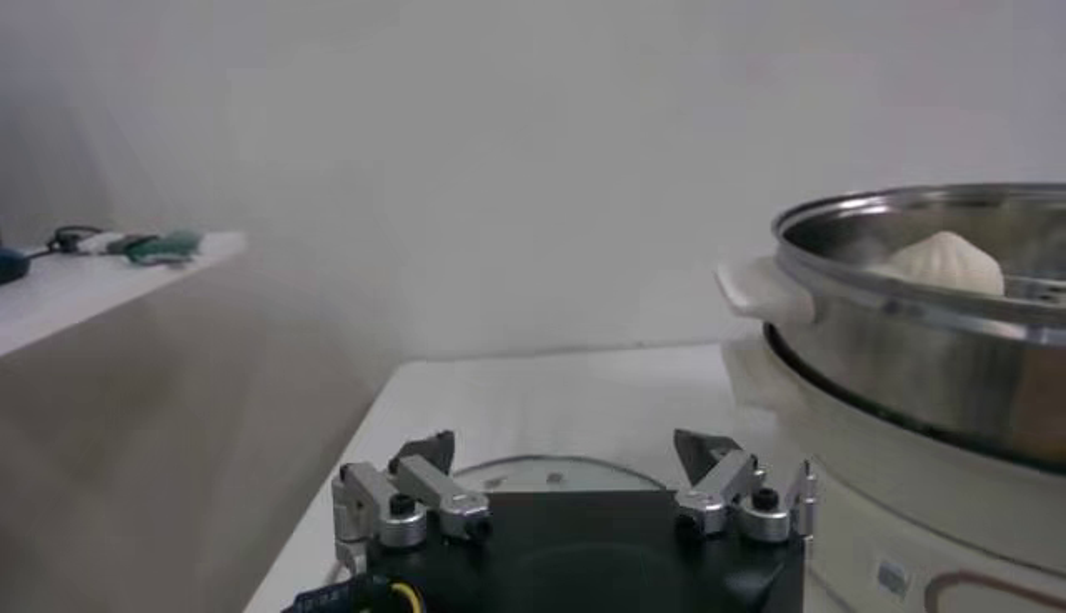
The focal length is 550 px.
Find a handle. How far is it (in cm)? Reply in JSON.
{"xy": [763, 294], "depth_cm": 31.9}
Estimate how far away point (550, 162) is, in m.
0.639
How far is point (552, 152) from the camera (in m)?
0.635
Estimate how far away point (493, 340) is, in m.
0.721
